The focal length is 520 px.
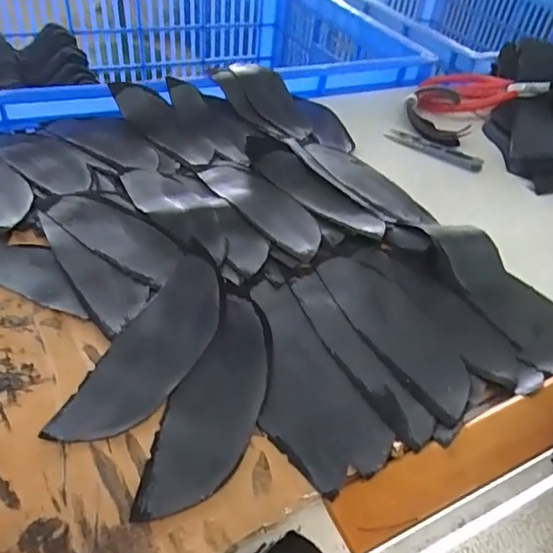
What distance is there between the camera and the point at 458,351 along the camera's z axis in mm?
321

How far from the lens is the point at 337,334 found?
324 mm

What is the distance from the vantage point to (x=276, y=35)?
3.444 ft

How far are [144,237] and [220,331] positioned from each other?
100 millimetres

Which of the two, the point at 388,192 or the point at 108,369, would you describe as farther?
the point at 388,192

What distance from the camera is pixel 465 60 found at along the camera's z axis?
2.378ft

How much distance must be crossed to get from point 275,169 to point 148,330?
204mm

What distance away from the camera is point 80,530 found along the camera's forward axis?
0.227 metres

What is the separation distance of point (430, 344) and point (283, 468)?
0.405ft

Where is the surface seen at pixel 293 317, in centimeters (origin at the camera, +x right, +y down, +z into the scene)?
(1.1, 2.6, 33.1)

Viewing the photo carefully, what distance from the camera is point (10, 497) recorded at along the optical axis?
0.235 meters

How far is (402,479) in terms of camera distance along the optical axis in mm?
258

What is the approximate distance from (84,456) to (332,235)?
232 millimetres

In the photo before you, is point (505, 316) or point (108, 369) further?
point (505, 316)

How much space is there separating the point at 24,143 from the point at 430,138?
39.5cm

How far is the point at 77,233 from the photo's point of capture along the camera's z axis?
368mm

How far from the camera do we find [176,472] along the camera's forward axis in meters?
0.251

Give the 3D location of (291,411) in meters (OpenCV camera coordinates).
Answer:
(0.008, 0.072, 0.280)

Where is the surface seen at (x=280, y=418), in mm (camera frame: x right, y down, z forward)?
(2, 75, 277)

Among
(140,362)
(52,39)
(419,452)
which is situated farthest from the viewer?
(52,39)

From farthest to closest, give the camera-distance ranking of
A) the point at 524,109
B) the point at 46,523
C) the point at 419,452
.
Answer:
the point at 524,109, the point at 419,452, the point at 46,523

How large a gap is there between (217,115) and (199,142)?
0.063 metres

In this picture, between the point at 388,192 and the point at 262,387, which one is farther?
the point at 388,192
